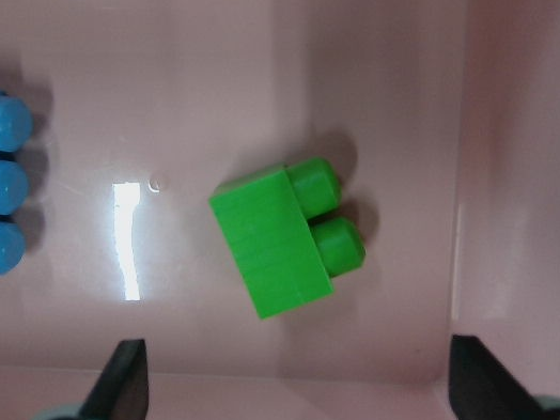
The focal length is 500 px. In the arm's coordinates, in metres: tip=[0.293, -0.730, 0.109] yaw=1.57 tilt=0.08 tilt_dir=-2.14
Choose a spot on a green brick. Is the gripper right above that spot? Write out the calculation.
Green brick: at (282, 240)
Spot straight below the gripper: (295, 283)
Error right in the image ≈ -0.006 m
Error up in the image ≈ 0.020 m
Image right, in the arm's axes = (cos(yaw), sin(yaw)) = (cos(1.57), sin(1.57)) = (0.001, 1.000)
Image up, in the arm's axes = (-sin(yaw), cos(yaw)) = (-1.000, 0.001)
Move = error right · image right + error up · image up = -0.006 · (0.001, 1.000) + 0.020 · (-1.000, 0.001) = (-0.020, -0.006) m
New position = tip + move = (0.293, -0.730) + (-0.020, -0.006) = (0.273, -0.736) m
Distance to move = √((-0.020)² + (-0.006)²) = 0.021 m
Lined up (within 0.02 m)? 0.021 ≥ 0.02, so no
